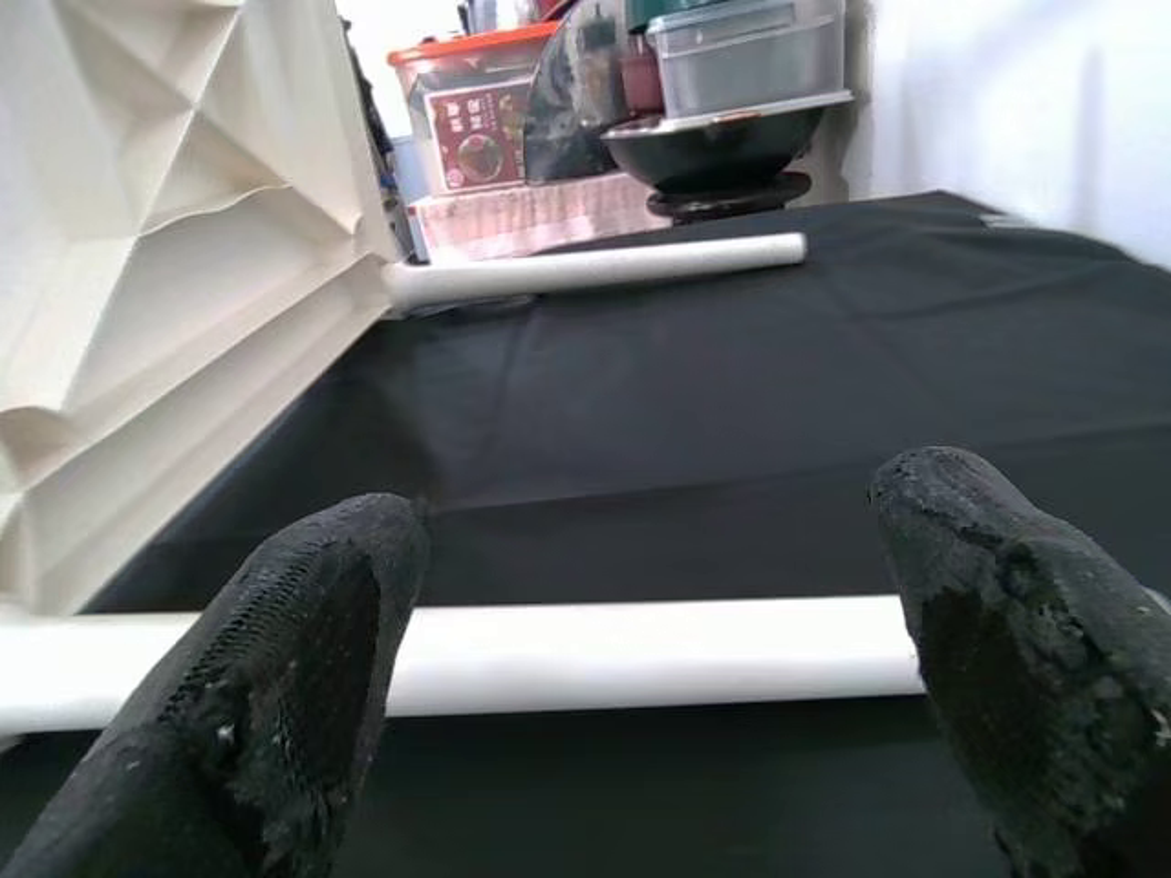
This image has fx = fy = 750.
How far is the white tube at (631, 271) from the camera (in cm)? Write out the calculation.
Real size: about 36.7 cm
Edges: (391, 290), (803, 258)
Apparent size = sqrt((803 - 391)^2 + (290 - 258)^2) = 413 px
Depth = focal length * real size / apparent size = 750 * 36.7 / 413 = 66.6 cm
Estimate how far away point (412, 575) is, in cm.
9.1
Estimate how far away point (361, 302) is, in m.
0.618
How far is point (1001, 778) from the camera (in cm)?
7.2
